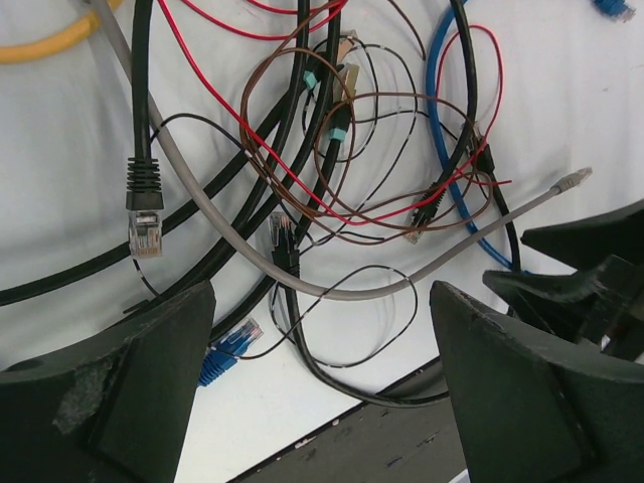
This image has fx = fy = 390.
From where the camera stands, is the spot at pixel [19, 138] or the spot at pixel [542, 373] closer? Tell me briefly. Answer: Closer: the spot at pixel [542, 373]
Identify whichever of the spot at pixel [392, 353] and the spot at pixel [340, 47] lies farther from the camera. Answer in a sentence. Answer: It's the spot at pixel [392, 353].
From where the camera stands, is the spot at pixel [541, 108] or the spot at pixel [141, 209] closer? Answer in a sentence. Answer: The nearer one is the spot at pixel [141, 209].
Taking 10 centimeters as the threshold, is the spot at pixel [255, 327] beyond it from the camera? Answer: yes
